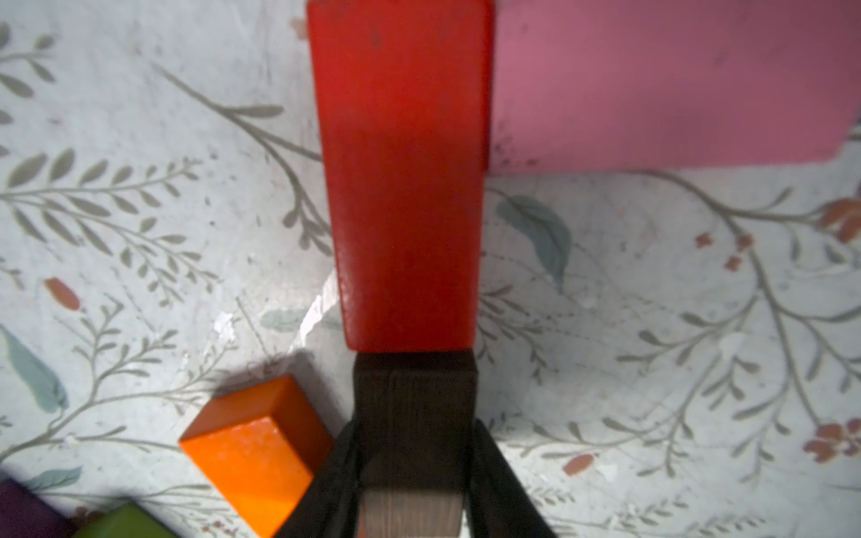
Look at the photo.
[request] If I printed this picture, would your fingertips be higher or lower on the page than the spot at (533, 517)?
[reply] Higher
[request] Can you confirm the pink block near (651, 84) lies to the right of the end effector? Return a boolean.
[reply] True
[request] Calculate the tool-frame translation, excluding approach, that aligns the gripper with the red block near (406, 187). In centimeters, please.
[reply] 0.3 to the left; 7.5 up
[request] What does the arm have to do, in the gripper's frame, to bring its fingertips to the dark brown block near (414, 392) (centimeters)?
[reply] 0.1 to the left; 3.2 up; 1.2 back
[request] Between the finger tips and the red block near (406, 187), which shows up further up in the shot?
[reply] The red block near (406, 187)
